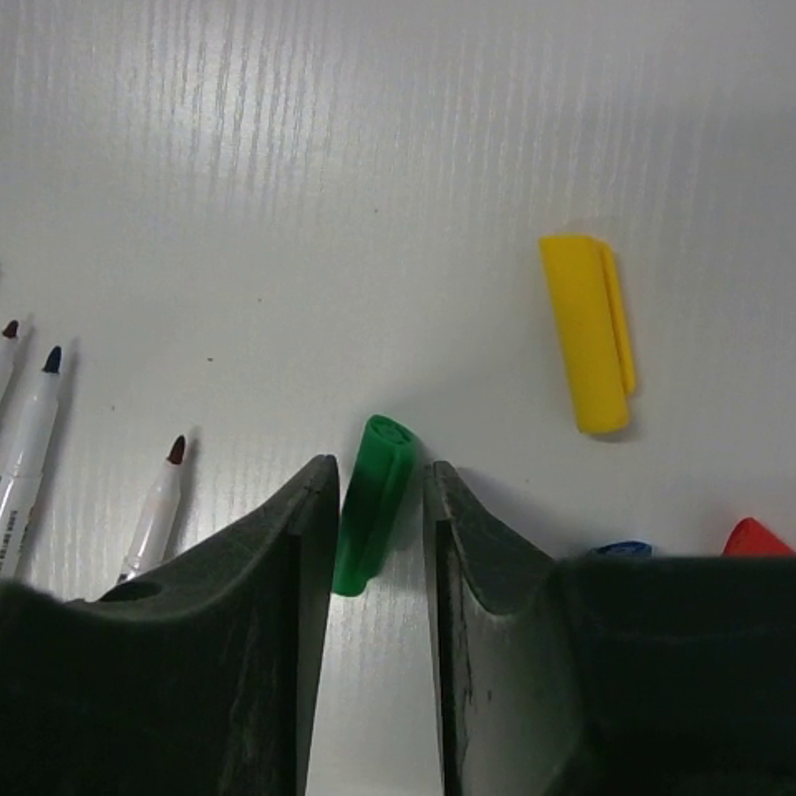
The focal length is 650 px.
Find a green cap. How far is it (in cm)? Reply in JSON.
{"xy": [373, 498], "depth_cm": 14.9}
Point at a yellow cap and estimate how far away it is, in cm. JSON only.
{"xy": [589, 332], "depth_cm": 13.5}
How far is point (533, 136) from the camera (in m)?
0.140
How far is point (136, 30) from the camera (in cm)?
15.7
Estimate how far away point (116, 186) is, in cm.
16.3
